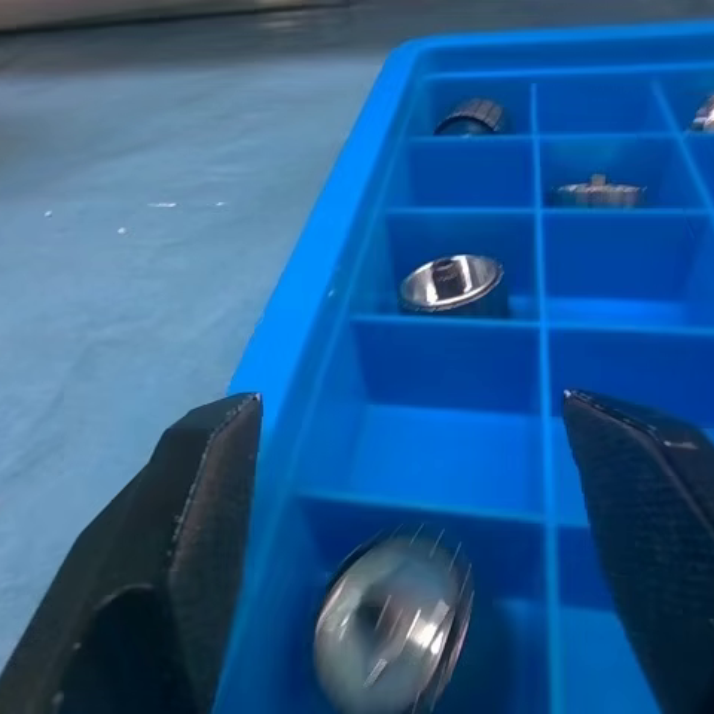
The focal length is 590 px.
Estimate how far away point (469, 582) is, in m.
0.110
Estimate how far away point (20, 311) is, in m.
0.246
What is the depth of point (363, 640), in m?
0.103
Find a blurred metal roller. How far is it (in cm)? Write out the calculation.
Pixel: (394, 622)
Edge pixels: (324, 606), (462, 648)
Size in pixels = sqrt((462 - 324)**2 + (648 - 606)**2) = 144 px
Actual size ~ 2.6 cm
Depth = focal length * actual size / size in pixels = 590 * 2.6 / 144 = 10.7 cm
